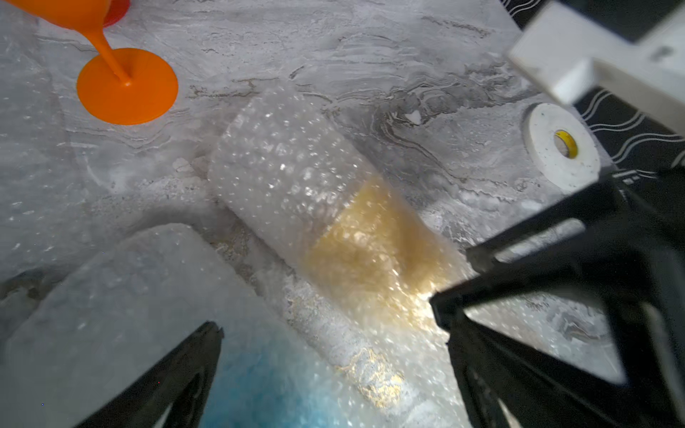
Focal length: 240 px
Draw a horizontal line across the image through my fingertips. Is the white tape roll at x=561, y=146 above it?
yes
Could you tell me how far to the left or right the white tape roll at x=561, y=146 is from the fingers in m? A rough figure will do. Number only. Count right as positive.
0.33
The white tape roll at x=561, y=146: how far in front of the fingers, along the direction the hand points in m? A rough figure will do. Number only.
0.29
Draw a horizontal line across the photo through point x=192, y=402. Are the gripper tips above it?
yes
